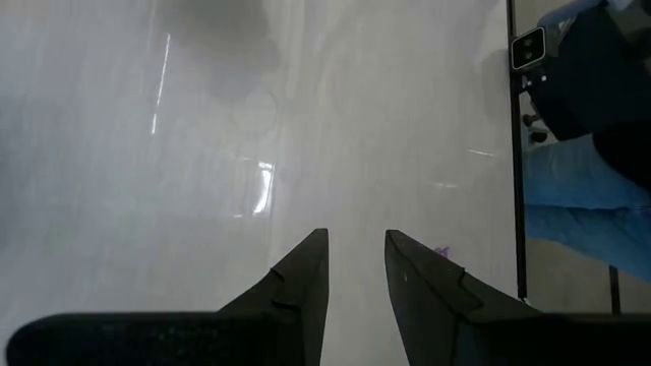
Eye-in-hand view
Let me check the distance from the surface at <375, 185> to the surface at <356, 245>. Approximately 6.6 cm.
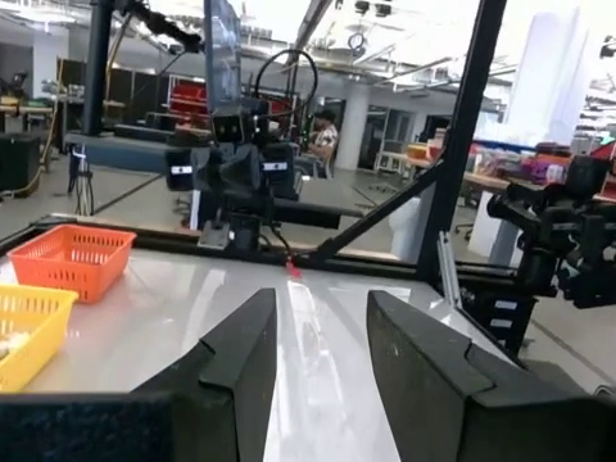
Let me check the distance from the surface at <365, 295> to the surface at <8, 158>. Approximately 400.1 cm.
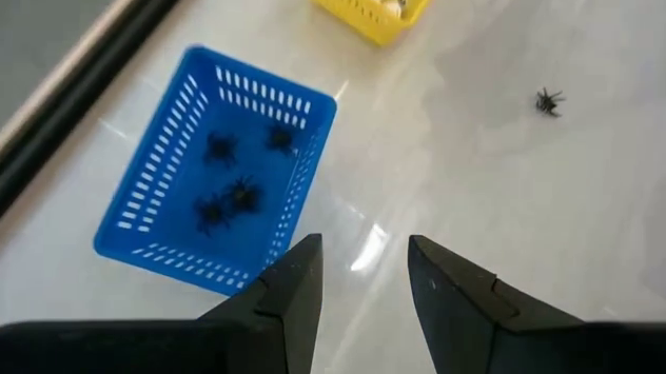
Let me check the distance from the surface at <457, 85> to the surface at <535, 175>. Approximately 11.7 cm.
